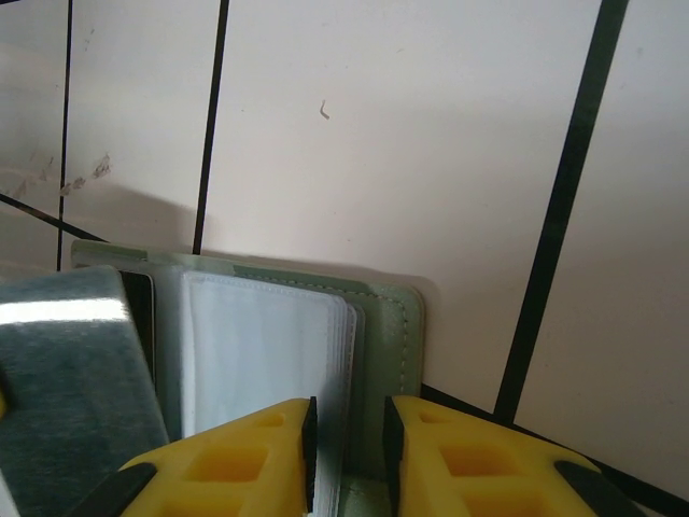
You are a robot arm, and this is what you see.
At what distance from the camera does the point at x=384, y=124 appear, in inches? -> 3.7
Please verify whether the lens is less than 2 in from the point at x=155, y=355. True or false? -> False
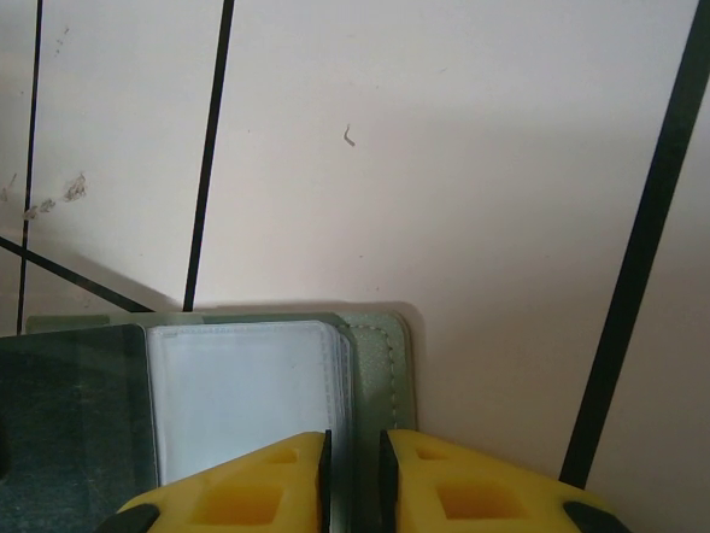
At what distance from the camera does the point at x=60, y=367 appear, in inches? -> 4.8
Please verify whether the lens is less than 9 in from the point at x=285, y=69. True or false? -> True
